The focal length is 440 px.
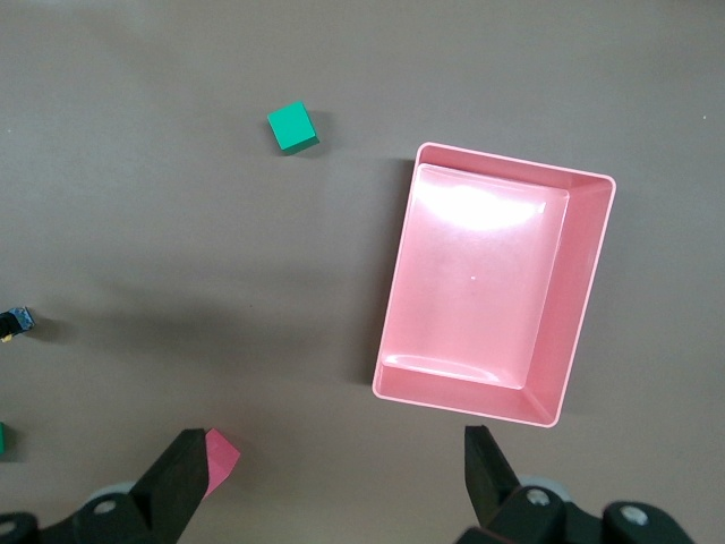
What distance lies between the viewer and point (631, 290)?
2.072 feet

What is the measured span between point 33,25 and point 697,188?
95.3 centimetres

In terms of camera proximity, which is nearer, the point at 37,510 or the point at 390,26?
the point at 390,26

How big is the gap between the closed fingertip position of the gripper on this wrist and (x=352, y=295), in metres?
0.48

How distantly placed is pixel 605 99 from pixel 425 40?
260 mm

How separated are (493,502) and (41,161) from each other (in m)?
0.75

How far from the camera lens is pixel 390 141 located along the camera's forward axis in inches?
24.12

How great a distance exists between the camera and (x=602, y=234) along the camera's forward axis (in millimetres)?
525

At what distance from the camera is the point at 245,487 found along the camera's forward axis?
2.269 feet

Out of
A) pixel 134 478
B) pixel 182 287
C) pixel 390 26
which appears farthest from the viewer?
pixel 134 478

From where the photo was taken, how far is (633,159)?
60.6 centimetres

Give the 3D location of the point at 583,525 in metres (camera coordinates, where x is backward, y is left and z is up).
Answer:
(-0.100, -0.051, -0.058)

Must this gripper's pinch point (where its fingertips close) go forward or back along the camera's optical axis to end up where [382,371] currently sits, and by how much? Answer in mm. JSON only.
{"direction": "forward", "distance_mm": 472}

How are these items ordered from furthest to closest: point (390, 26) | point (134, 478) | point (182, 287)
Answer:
1. point (134, 478)
2. point (182, 287)
3. point (390, 26)

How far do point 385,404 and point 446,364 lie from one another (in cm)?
11.1

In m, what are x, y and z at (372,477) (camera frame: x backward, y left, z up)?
(-0.683, -0.011, -0.319)

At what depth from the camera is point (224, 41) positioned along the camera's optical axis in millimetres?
600

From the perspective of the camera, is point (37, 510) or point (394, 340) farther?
point (37, 510)

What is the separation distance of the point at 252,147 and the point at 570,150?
446 millimetres

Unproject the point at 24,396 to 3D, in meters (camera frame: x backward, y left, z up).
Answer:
(-0.680, 0.534, -0.192)

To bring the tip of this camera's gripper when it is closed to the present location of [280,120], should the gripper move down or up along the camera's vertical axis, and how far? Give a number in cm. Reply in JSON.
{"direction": "up", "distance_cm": 25.7}

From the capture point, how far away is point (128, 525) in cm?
9.6

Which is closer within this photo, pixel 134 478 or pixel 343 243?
pixel 343 243

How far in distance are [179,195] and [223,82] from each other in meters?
0.17

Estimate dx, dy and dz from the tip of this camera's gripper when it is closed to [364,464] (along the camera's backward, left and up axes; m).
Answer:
(-0.517, -0.009, -0.237)

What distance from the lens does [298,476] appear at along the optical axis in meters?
0.69

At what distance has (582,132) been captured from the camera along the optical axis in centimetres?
60.3
